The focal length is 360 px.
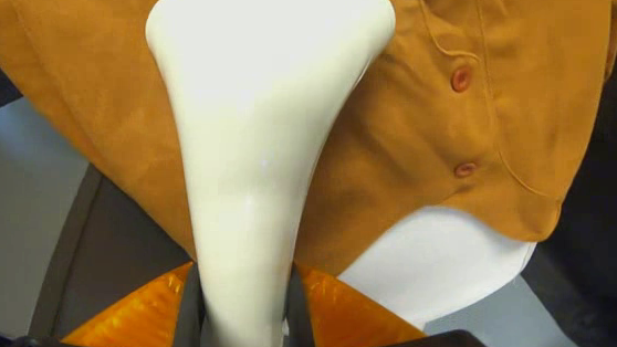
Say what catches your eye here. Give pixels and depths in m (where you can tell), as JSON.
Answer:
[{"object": "white garment steamer", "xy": [252, 143], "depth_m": 0.126}, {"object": "white rounded form", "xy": [442, 258]}, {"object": "dark post", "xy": [81, 252], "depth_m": 0.173}]

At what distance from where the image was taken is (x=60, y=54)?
0.154m

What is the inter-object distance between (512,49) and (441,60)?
0.054 metres

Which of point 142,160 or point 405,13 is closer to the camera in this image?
point 405,13

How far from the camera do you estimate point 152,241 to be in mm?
243

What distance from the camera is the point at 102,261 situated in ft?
0.616

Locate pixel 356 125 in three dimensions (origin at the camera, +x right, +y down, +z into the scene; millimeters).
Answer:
(27, -30, 200)

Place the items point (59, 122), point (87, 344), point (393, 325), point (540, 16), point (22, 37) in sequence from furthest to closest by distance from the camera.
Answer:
point (59, 122)
point (540, 16)
point (22, 37)
point (393, 325)
point (87, 344)

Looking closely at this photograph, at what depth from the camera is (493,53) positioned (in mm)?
189

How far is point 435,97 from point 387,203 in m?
0.090

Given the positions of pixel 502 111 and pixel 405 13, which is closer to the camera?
pixel 405 13

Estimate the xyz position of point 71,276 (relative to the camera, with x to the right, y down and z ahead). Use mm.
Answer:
(-122, 71, 159)

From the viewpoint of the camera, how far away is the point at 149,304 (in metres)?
0.107

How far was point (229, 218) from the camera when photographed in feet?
0.414

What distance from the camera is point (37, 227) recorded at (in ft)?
0.555

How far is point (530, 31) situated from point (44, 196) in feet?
1.082

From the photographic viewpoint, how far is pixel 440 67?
0.187 meters
